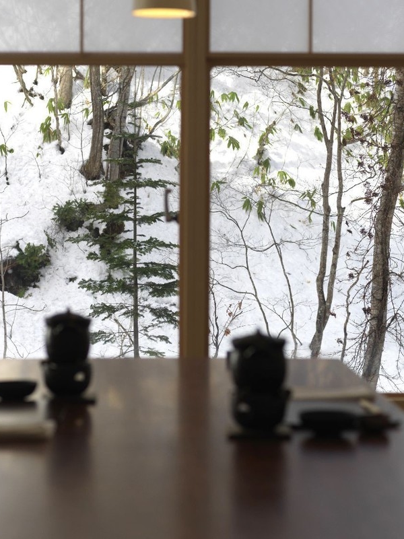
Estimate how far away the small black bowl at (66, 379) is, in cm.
204.9
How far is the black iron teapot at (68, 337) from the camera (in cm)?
205.9
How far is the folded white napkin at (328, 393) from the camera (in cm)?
208.6
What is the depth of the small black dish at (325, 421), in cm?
176.2
